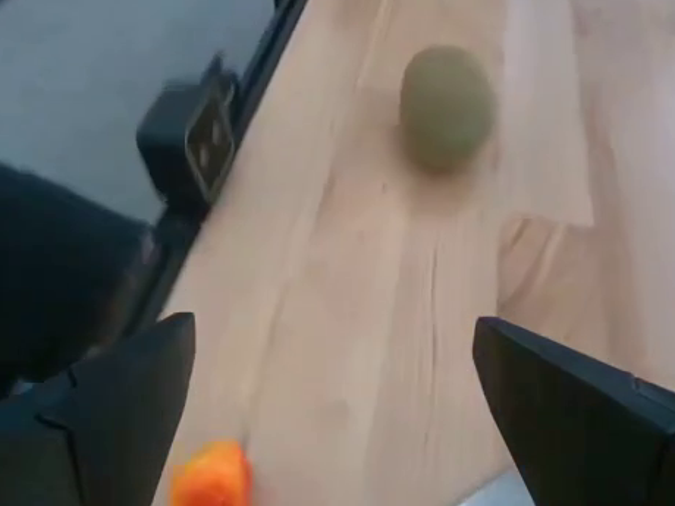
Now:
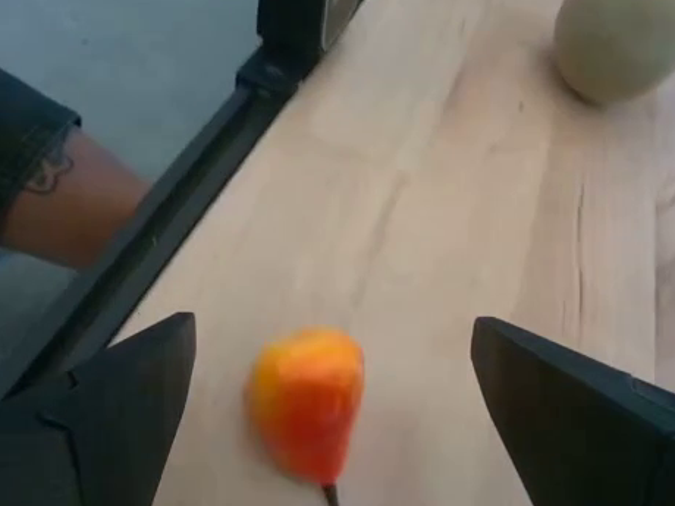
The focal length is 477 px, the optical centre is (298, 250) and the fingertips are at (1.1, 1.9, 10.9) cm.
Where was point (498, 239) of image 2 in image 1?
[366, 315]
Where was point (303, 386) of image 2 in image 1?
[193, 494]
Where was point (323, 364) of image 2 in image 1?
[205, 475]
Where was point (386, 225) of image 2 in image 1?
[277, 328]
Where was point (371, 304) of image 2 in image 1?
[269, 394]
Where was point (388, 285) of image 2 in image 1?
[281, 374]
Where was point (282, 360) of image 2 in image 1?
[180, 476]
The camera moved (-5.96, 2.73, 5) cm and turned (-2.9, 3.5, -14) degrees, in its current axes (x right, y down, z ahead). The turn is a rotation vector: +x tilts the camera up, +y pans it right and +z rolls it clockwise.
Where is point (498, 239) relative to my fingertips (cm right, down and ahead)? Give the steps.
Match in image 1: (366, 315)
Lens distortion: small
Without the rotation = (366, 315) rotated by (2.9, -3.5, 14) degrees = (322, 301)
Shift in x = 322 − 498 = -176 px
Pixels from centre = 322 − 298 = 24 px
Depth = (focal length × move right − pixels from centre × move ahead) ÷ shift = (477 × (-5.96) − 24 × 5) ÷ (-176) = (-2842.92 − 120) ÷ (-176) = -2962.92 ÷ (-176) = 16.8 cm
Right of the camera = (x − centre x) × depth ÷ focal length = (498 − 298) × 16.8 ÷ 477 = 7.0 cm
Down from the camera = (y − centre y) × depth ÷ focal length = (239 − 250) × 16.8 ÷ 477 = -0.4 cm
Offset = (right, down, depth) − fingertips = (7.0, -0.4, 16.8) − (1.1, 1.9, 10.9) = (5.9, -2.3, 5.9) cm
Would closing now pinch that exact spot? no
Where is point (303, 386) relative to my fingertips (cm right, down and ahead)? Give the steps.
Match in image 1: (193, 494)
Lens distortion: small
Without the rotation = (193, 494) rotated by (2.9, -3.5, 14) degrees = (112, 433)
Shift in x = 112 − 303 = -191 px
Pixels from centre = 112 − 298 = -186 px
Depth = (focal length × move right − pixels from centre × move ahead) ÷ shift = (477 × (-5.96) − (-186) × 5) ÷ (-191) = (-2842.92 − (-930)) ÷ (-191) = -1912.92 ÷ (-191) = 10.0 cm
Right of the camera = (x − centre x) × depth ÷ focal length = (303 − 298) × 10.0 ÷ 477 = 0.1 cm
Down from the camera = (y − centre y) × depth ÷ focal length = (386 − 250) × 10.0 ÷ 477 = 2.9 cm
Offset = (right, down, depth) − fingertips = (0.1, 2.9, 10.0) − (1.1, 1.9, 10.9) = (-1.0, 1.0, -0.9) cm
Would closing now pinch that exact spot? yes
